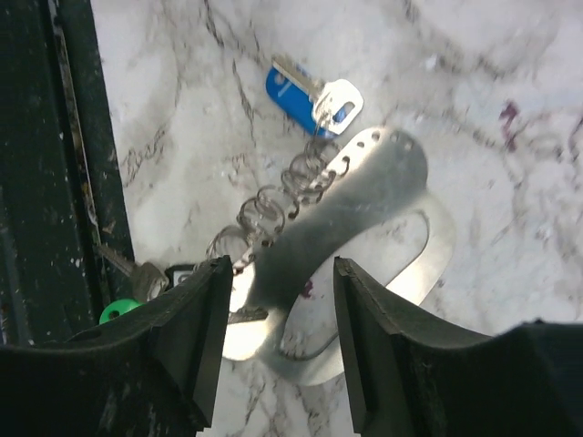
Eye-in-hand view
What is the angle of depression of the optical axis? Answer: 83°
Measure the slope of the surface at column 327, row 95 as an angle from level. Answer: 4°
